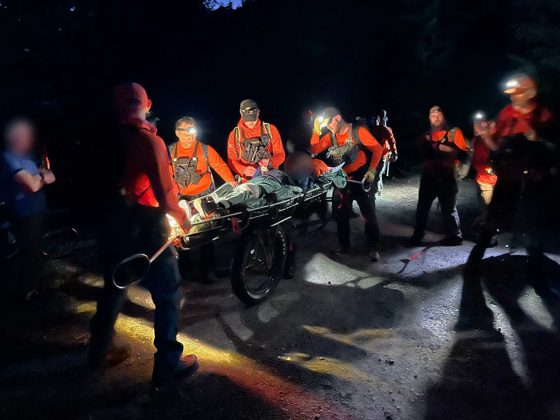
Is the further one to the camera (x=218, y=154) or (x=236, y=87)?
(x=236, y=87)

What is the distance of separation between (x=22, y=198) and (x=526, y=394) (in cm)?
519

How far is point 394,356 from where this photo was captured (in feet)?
10.4

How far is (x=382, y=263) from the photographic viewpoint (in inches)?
206

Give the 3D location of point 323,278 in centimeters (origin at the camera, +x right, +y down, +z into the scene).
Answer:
(60, 95, 481)

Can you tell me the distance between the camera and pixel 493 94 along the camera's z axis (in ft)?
47.5

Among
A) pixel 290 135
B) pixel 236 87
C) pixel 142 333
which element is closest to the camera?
pixel 142 333

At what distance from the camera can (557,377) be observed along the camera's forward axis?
2.85 m

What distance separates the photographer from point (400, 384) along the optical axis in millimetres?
2832

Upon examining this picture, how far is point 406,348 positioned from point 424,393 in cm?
56

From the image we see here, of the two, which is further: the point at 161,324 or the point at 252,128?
the point at 252,128

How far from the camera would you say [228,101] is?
17953 millimetres

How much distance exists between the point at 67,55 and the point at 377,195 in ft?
30.6

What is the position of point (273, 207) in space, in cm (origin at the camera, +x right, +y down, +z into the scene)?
(-7, -3, 374)

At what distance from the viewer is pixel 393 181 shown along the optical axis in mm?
11883

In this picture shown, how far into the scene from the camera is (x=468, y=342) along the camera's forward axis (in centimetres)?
335

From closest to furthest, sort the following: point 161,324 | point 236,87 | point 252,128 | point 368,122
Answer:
point 161,324, point 252,128, point 368,122, point 236,87

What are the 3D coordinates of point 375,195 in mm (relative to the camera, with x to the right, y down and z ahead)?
(1539, -237, 5566)

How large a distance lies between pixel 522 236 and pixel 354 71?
1746 centimetres

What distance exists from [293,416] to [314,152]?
397 centimetres

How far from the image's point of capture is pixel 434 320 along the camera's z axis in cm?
372

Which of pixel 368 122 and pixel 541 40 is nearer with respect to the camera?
pixel 368 122

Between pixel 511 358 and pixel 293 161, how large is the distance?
2.99m
